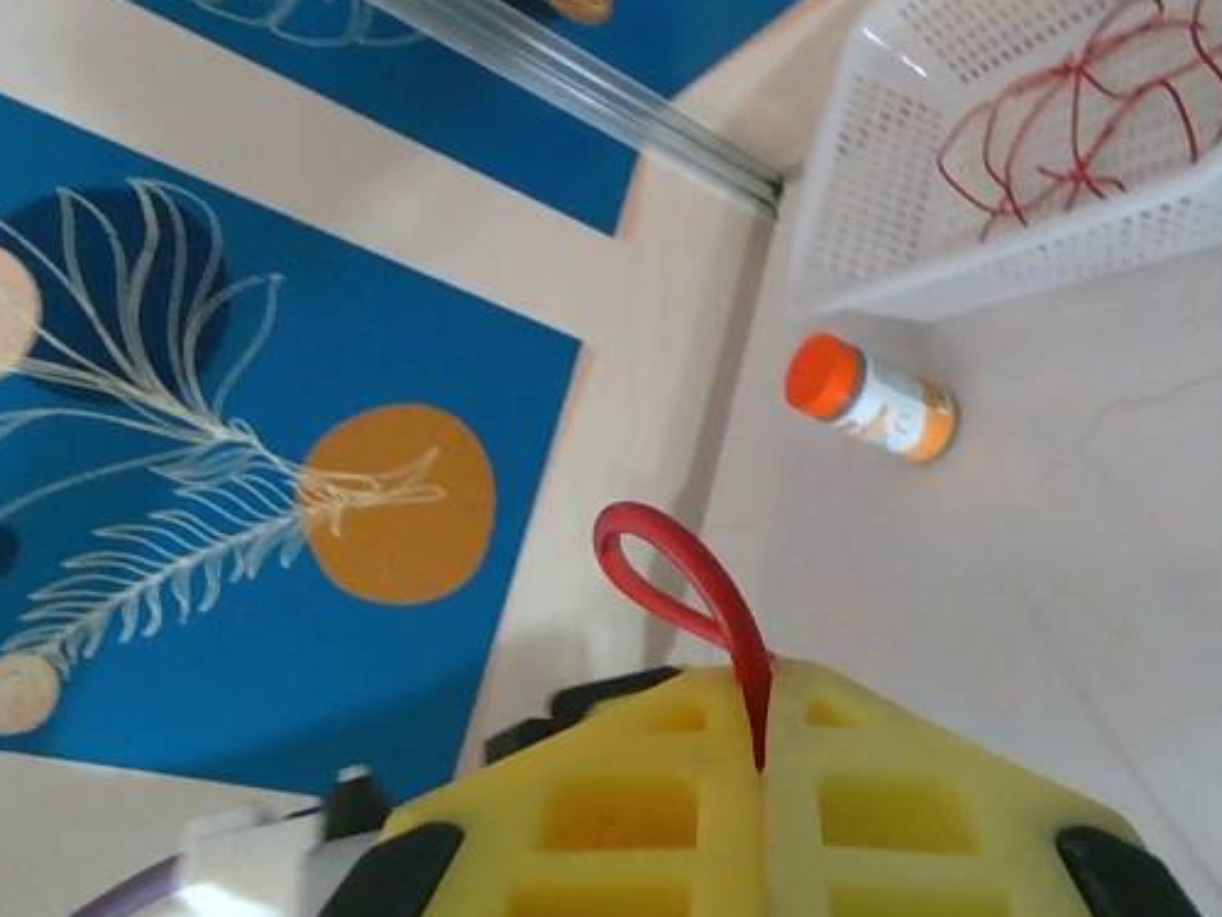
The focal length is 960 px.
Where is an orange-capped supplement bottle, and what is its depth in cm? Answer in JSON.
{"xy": [851, 390], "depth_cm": 58.1}
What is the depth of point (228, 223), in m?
0.734
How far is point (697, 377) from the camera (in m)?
0.954
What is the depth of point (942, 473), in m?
0.625
